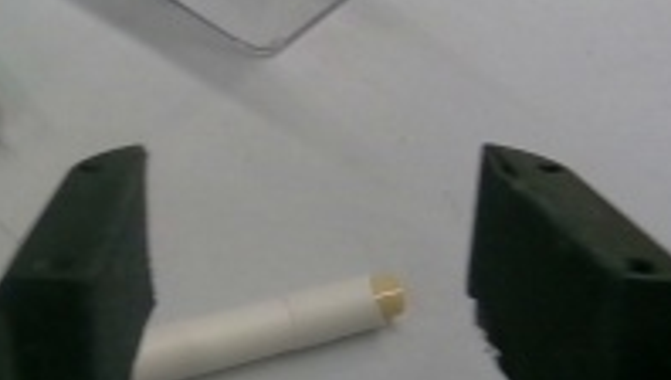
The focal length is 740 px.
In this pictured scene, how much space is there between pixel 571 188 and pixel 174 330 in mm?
99

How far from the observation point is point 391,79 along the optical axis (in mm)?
236

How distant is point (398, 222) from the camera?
203 mm

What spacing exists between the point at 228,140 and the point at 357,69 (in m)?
0.052

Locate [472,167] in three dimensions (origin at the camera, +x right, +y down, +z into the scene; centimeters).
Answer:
(3.9, -0.7, 21.9)

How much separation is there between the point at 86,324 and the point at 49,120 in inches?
5.93

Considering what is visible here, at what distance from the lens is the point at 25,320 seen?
67mm

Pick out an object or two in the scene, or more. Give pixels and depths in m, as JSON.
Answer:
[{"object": "white pen", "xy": [208, 344], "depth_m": 0.161}]

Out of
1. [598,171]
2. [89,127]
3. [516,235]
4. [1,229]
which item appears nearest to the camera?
[516,235]

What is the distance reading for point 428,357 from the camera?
0.591 ft

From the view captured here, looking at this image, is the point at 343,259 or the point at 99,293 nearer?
the point at 99,293

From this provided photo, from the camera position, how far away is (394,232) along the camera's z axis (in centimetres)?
20.1

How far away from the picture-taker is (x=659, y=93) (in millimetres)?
252

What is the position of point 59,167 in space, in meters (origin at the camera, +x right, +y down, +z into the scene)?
(-0.076, -0.006, 0.194)

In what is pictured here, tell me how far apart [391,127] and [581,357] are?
0.149m

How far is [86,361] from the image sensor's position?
0.069 meters

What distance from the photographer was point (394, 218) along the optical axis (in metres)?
0.203

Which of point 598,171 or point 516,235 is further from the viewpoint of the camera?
point 598,171
